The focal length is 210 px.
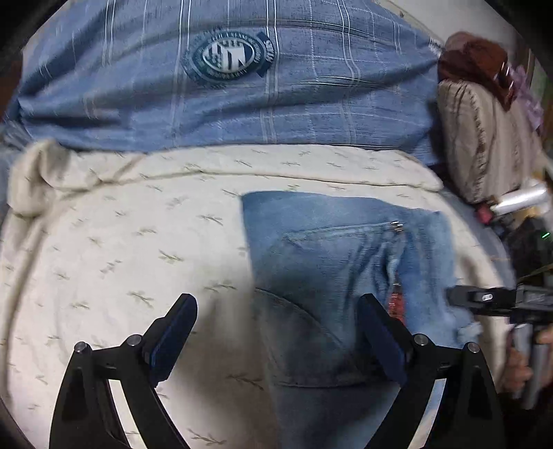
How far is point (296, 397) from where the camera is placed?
0.096m

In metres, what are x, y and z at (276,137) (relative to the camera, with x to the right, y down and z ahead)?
(0.002, -0.165, 0.324)

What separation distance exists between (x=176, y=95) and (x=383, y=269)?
364 millimetres

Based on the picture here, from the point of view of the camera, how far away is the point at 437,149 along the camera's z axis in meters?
0.428

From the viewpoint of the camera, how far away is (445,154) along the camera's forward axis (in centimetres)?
40.8

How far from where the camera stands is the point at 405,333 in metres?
0.067

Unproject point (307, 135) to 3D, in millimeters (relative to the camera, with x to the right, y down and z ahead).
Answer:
(56, -176, 334)

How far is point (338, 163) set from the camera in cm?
31.1

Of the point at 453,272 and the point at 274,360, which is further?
the point at 453,272

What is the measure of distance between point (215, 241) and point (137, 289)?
0.280 ft

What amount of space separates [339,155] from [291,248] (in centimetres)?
26.1

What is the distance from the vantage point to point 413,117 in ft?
1.228

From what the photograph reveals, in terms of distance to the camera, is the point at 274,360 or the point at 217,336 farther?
the point at 217,336

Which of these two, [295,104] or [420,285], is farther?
[295,104]

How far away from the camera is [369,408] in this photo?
0.254 feet

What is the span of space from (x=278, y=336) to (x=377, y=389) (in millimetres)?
69

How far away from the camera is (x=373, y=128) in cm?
36.1

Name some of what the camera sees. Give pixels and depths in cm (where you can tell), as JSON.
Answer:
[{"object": "round badge", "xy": [228, 56]}, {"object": "cream leaf-print sheet", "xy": [121, 241], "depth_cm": 17.5}, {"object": "striped pillow", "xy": [484, 138]}, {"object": "blue jeans", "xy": [345, 241], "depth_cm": 14.3}]
